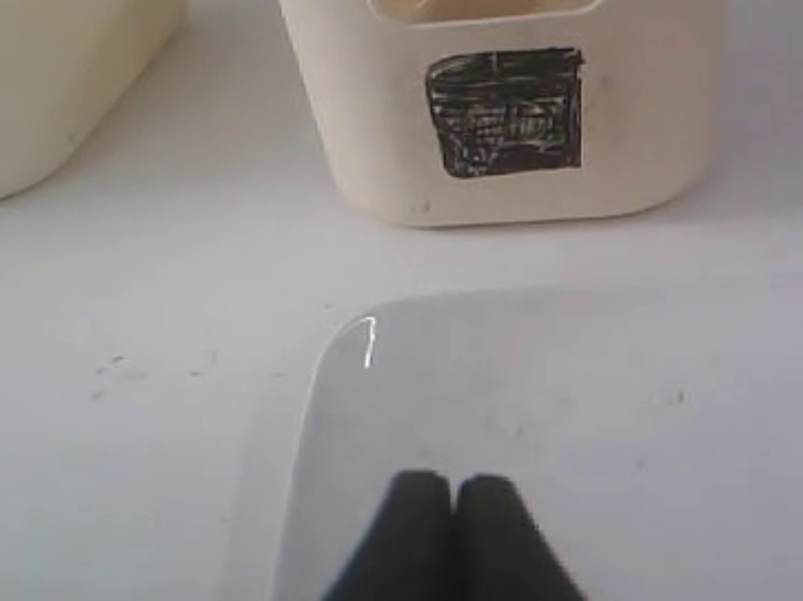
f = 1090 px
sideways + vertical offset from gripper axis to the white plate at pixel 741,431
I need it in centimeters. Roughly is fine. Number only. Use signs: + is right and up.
(9, -10)

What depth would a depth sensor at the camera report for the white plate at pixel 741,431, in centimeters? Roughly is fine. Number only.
34

